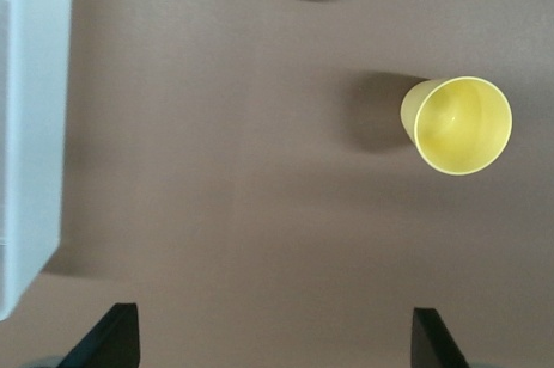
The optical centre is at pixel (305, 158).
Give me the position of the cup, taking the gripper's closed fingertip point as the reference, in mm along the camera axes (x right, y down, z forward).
(150, -92, 254)
